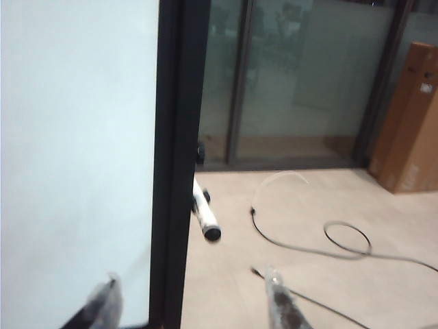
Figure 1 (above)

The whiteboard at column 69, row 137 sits 0.21 m from the gripper's fingertips.
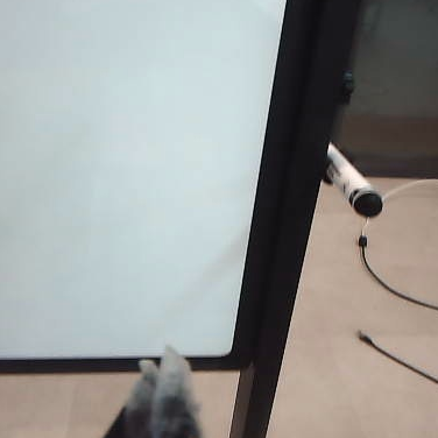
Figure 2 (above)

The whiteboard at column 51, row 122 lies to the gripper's left.
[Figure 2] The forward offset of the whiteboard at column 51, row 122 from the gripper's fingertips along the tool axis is 0.21 m.
